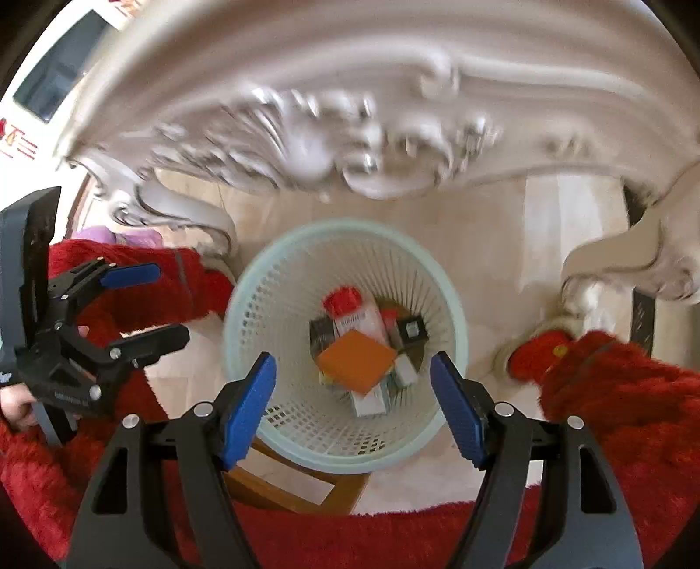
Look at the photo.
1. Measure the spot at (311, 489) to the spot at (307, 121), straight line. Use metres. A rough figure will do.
0.58 metres
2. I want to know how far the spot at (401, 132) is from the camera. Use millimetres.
132 millimetres
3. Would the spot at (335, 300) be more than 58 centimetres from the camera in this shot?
no
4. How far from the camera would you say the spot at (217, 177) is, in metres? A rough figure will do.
0.22 metres
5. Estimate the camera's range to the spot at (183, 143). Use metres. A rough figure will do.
0.17 metres
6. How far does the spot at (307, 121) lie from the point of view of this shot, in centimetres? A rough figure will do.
13 centimetres
